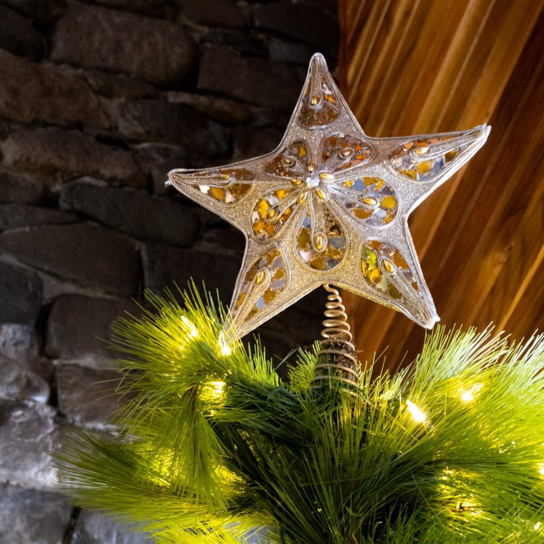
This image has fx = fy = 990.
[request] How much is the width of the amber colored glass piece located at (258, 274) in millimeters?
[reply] 31 millimetres
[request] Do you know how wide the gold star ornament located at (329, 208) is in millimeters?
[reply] 222 millimetres
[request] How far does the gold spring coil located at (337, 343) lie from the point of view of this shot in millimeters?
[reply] 717 millimetres
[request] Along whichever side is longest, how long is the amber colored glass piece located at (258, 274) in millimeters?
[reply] 59 millimetres
